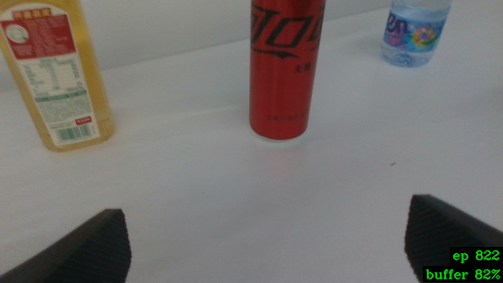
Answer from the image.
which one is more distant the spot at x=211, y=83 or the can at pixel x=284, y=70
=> The spot at x=211, y=83.
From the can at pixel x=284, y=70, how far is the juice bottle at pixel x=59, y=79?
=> Roughly 17.3 cm.
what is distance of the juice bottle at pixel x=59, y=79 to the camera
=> Roughly 27.3 cm.
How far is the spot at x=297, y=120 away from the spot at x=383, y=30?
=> Roughly 31.4 cm.
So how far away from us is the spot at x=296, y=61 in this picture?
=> Roughly 27.3 cm.
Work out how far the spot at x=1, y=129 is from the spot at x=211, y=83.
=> Roughly 21.5 cm.
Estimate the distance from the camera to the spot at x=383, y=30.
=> Roughly 54.0 cm.
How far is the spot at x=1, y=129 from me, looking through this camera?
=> Roughly 34.7 cm.
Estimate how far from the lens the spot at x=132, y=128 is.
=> Roughly 34.6 cm.
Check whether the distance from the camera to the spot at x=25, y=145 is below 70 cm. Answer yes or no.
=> Yes.
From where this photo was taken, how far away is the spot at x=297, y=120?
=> Roughly 31.3 cm.
